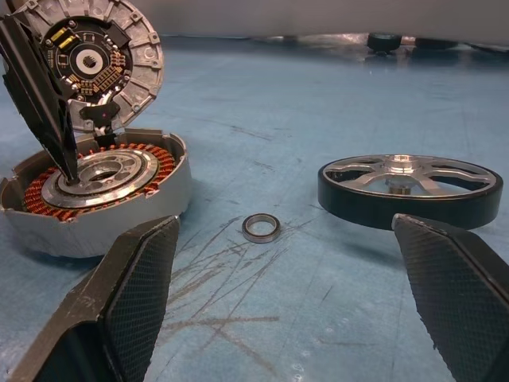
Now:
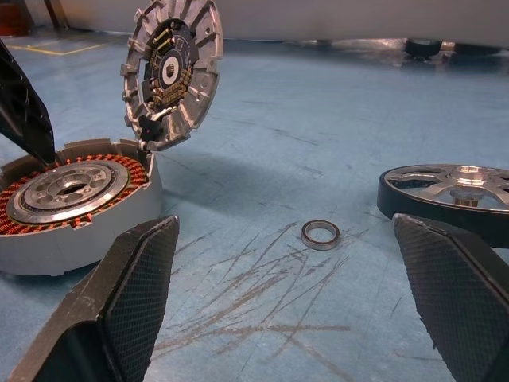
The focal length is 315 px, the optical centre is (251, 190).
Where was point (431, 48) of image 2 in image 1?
[391, 42]
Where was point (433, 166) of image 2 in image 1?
[375, 157]
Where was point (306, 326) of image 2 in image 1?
[236, 318]
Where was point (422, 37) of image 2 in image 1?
[385, 32]
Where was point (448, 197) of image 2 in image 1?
[382, 187]
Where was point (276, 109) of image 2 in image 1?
[235, 105]
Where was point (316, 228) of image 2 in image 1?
[259, 222]
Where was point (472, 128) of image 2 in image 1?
[422, 119]
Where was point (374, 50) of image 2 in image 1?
[338, 45]
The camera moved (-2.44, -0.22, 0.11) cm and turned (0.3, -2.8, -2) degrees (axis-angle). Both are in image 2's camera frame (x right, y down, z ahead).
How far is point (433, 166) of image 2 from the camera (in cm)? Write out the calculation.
In image 1: (375, 157)
Lens distortion: small
Corrected for the turn = (375, 157) rotated by (-0.3, 2.8, 2) degrees = (394, 163)
Disparity in x = 394 - 433 = -39 px
Pixels from centre = 394 - 251 = 143 px
Depth = (focal length · move right - pixels from centre · move ahead) / disparity = (315 · (-2.44) - 143 · 0.11) / (-39) = (-768.6 - 15.73) / (-39) = -784.33 / (-39) = 20.1 cm
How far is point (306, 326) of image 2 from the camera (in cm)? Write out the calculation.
In image 1: (236, 318)
Lens distortion: small
Corrected for the turn = (236, 318) rotated by (-0.3, 2.8, 2) degrees = (247, 319)
Disparity in x = 247 - 306 = -59 px
Pixels from centre = 247 - 251 = -4 px
Depth = (focal length · move right - pixels from centre · move ahead) / disparity = (315 · (-2.44) - (-4) · 0.11) / (-59) = (-768.6 - (-0.44)) / (-59) = -768.16 / (-59) = 13.0 cm
